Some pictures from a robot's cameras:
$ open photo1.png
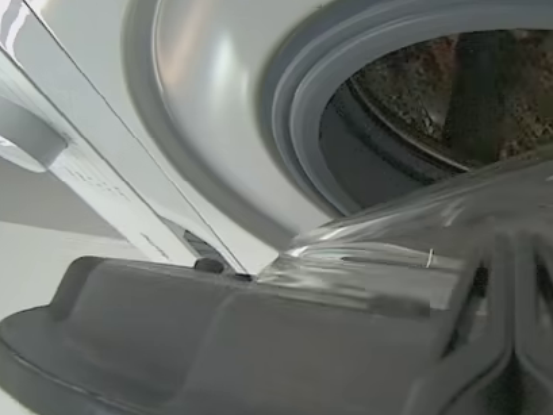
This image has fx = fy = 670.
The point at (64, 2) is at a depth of 321 millimeters.
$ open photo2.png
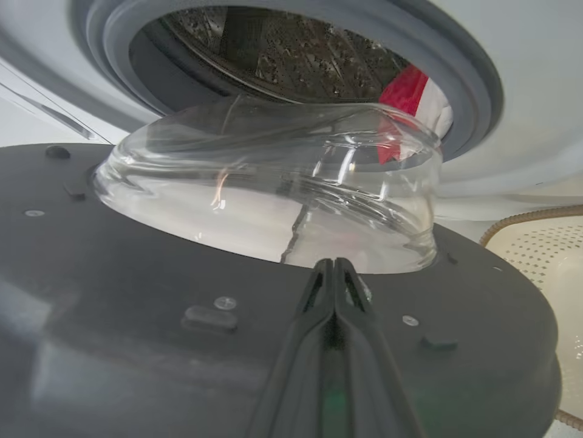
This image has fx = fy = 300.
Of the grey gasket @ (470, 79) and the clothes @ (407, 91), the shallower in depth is the grey gasket.
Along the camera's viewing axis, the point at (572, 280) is 389 millimeters out.
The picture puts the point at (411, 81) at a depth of 297 millimeters.
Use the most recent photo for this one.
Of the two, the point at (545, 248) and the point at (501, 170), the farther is the point at (545, 248).
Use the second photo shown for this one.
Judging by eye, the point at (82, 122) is 395 millimeters from the camera.
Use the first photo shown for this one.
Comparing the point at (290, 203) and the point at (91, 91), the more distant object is the point at (290, 203).
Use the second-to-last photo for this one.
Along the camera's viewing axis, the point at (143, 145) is 430 millimeters out.
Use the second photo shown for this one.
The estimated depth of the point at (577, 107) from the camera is 168 millimeters.
